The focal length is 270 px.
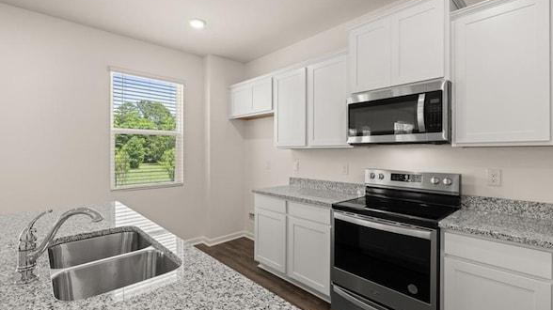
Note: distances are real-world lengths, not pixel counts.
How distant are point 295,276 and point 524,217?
1.83 metres

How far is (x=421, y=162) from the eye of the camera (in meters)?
2.39

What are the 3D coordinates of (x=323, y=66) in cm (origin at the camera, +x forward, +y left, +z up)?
(274, -46, 89)

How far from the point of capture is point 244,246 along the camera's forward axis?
12.6 feet

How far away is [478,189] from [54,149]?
3.93 m

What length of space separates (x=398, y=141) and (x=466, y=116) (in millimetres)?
451

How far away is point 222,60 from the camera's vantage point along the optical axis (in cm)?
406

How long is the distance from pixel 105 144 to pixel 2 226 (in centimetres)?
180

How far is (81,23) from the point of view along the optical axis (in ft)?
9.67

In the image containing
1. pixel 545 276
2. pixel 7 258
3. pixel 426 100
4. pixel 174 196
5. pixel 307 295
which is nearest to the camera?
pixel 7 258

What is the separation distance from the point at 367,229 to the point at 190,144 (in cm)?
277

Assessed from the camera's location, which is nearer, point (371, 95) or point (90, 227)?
point (90, 227)

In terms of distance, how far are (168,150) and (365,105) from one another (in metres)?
2.69

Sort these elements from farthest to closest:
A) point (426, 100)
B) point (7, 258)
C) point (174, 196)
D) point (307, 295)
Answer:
point (174, 196) > point (307, 295) > point (426, 100) > point (7, 258)

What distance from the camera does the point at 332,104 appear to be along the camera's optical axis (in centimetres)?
269

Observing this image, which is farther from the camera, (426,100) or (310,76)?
(310,76)

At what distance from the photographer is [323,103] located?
2.77 metres

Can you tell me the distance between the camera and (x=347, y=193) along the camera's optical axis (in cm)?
287

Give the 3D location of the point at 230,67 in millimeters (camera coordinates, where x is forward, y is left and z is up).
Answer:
(4170, 702, 1349)

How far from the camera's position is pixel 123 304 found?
768 mm

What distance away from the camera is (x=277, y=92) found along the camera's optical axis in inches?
128

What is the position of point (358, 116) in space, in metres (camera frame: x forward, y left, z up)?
(2.37, -0.71, 0.33)

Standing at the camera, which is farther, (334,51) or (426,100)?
(334,51)
